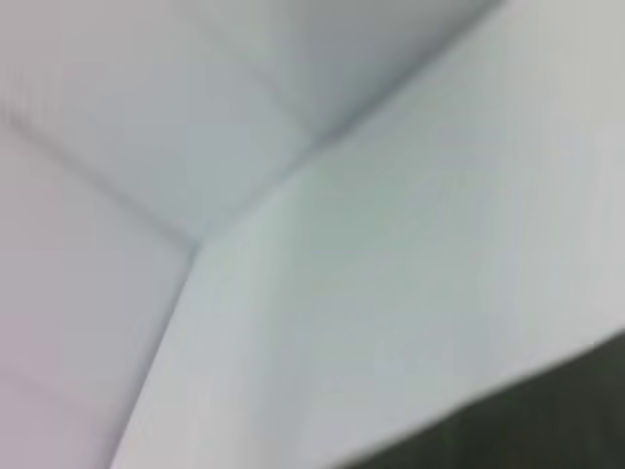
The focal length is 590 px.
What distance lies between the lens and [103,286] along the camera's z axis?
41.43 inches

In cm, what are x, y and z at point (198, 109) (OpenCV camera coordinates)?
(-20.3, -21.4, 100.4)

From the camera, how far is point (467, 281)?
0.532 m

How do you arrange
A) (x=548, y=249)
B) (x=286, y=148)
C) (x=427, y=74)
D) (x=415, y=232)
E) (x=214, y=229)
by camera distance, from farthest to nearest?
1. (x=214, y=229)
2. (x=286, y=148)
3. (x=427, y=74)
4. (x=415, y=232)
5. (x=548, y=249)

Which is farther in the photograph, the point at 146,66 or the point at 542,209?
the point at 146,66

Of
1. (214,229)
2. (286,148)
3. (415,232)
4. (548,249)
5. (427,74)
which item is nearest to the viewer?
(548,249)

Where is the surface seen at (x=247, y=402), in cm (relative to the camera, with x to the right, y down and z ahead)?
(-8.5, 19.9, 71.2)

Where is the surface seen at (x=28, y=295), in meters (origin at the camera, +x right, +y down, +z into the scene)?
(-0.464, 0.095, 0.956)

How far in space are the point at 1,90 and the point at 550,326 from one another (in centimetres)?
95.5

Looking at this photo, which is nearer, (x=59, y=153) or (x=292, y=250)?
(x=292, y=250)

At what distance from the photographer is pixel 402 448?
47.5 centimetres

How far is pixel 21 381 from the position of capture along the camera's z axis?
2.966 ft

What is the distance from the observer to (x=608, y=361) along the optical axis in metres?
0.348

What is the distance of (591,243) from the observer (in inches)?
17.74

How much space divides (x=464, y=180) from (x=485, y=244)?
0.109 meters

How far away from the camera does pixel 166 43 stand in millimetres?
919

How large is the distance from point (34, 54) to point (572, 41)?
791 millimetres

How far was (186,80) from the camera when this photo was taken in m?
0.964

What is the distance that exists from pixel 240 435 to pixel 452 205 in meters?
0.351

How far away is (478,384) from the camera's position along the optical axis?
0.454m

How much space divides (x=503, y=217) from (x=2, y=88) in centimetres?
86.5

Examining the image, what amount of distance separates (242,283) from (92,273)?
0.297 meters
